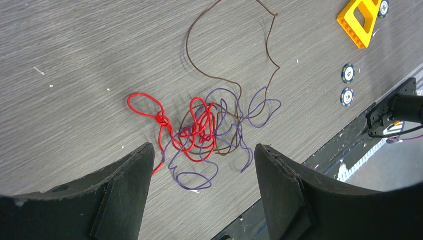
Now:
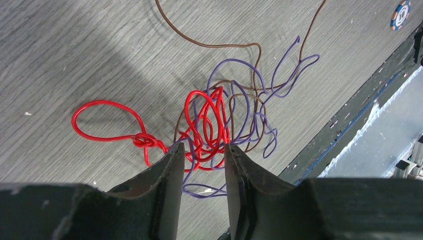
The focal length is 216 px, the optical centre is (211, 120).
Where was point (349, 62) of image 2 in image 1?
[311, 120]
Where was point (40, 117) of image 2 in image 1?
[112, 93]
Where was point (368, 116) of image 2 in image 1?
[337, 173]
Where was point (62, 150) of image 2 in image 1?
[114, 116]
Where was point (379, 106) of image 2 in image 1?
[347, 168]
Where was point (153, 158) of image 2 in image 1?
[162, 143]
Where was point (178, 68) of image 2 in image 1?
[190, 89]
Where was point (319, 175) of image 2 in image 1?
hidden
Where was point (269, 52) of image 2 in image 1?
[247, 95]
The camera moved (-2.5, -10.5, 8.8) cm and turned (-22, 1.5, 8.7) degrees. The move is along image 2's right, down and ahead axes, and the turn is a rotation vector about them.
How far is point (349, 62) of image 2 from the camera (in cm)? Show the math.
Same point in image 1: (311, 120)
Lens distortion: small
With the camera's turn undone = (311, 120) rotated by (22, -1.5, -8.7) degrees = (305, 17)
Shift in y = 17 - 62 = -45 px
Pixels from centre = 17 - 120 = -103 px
Depth = (focal length · move down - pixels from centre · move ahead) / shift = (216 · (-10.5) - (-103) · 8.8) / (-45) = (-2268 - (-906.4)) / (-45) = -1361.6 / (-45) = 30.3 cm
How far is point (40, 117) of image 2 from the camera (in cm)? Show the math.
Same point in image 1: (112, 93)
Lens distortion: small
With the camera's turn undone = (112, 93) rotated by (22, -1.5, -8.7) degrees = (82, 18)
Shift in y = 18 - 117 = -99 px
Pixels from centre = 18 - 120 = -102 px
Depth = (focal length · move down - pixels from centre · move ahead) / shift = (216 · (-10.5) - (-102) · 8.8) / (-99) = (-2268 - (-897.6)) / (-99) = -1370.4 / (-99) = 13.8 cm
